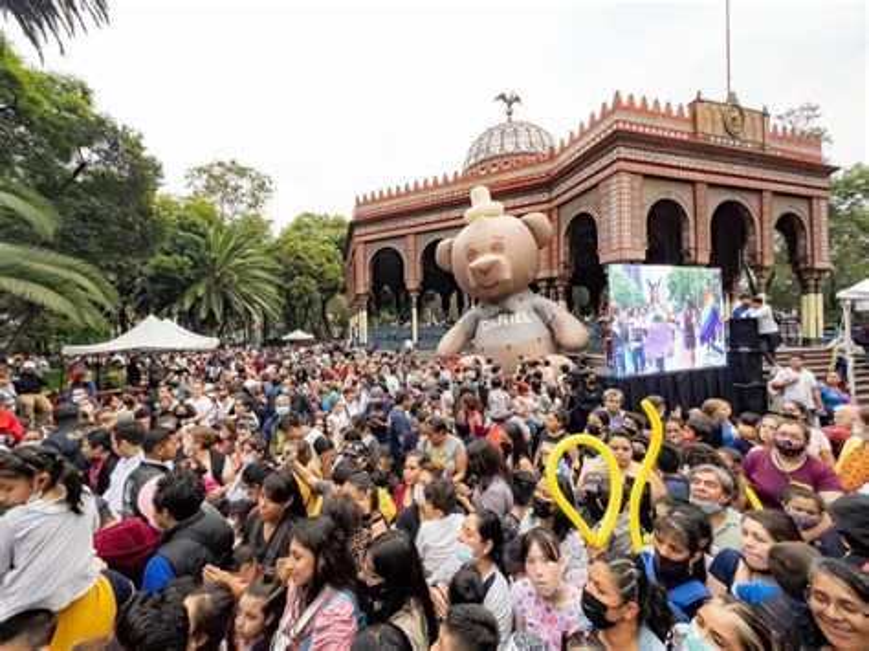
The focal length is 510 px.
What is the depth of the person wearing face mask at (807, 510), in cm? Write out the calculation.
Opposite edges: (789, 485), (823, 533)
Actual size ≈ 29.5 cm
Size in the image = √((823 - 789)² + (533 - 485)²) = 59 px
Depth = focal length · actual size / size in the image = 510 · 29.5 / 59 = 255.0 cm
